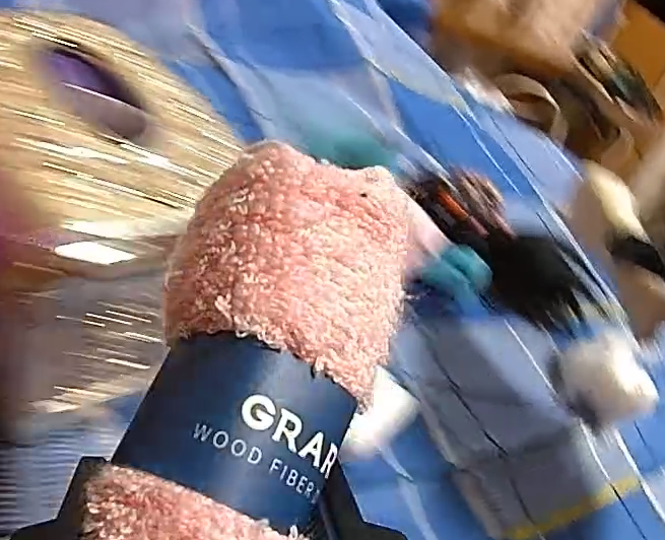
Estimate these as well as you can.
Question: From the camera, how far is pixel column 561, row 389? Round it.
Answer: Around 0.43 meters

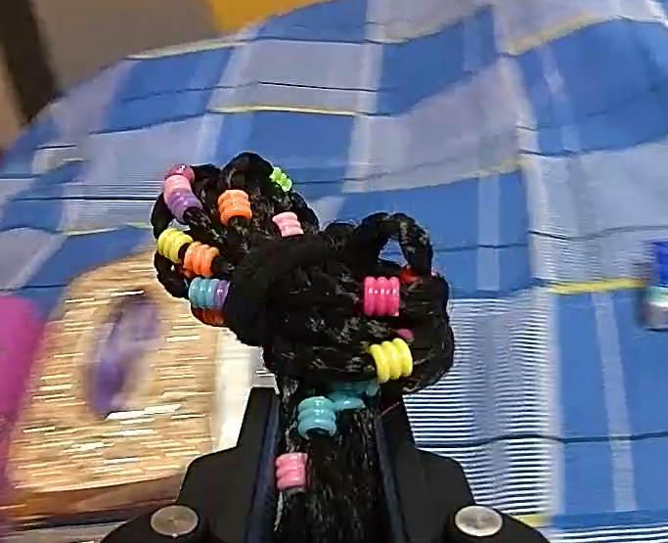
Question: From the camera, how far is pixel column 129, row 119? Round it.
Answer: Around 0.73 meters

